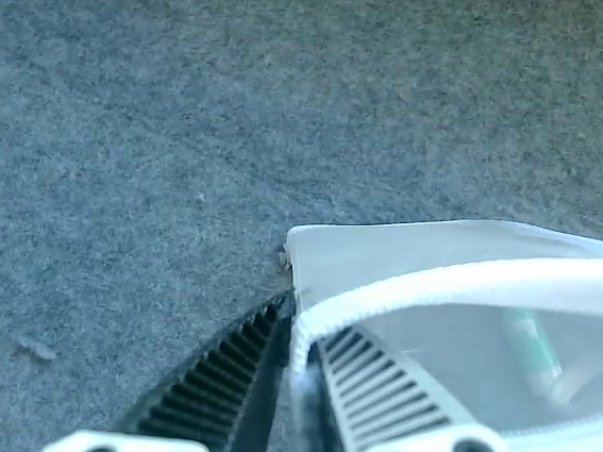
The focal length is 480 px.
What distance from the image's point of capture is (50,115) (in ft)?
1.11

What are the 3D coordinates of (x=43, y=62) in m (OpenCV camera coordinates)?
(-0.186, -0.118, 0.352)

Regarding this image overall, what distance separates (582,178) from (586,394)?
13.4cm

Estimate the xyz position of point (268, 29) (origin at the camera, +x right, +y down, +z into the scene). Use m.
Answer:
(-0.024, -0.142, 0.351)

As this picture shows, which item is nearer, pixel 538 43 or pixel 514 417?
pixel 514 417

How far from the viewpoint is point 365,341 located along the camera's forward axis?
0.355ft

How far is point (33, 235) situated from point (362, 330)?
0.28 meters

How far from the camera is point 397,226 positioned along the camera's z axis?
30.2 cm

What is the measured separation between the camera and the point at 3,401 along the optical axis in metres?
0.28

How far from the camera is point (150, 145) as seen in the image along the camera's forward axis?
0.33m

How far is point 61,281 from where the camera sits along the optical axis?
0.30 m

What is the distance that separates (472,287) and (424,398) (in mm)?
24

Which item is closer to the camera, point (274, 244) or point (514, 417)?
point (514, 417)

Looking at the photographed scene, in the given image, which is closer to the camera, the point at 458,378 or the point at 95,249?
the point at 458,378

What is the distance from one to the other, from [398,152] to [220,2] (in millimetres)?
175

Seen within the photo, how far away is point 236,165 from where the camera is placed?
322mm

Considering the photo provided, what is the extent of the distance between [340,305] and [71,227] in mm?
261

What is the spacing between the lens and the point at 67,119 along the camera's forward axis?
1.107ft

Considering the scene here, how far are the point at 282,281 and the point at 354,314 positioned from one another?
19.4cm

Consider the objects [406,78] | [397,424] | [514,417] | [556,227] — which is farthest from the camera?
[406,78]

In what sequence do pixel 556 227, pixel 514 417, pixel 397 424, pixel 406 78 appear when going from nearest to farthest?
pixel 397 424 < pixel 514 417 < pixel 556 227 < pixel 406 78

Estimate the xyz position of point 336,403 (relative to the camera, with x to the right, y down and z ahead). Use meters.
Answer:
(0.007, 0.034, 0.091)

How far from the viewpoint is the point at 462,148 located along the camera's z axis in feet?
1.04
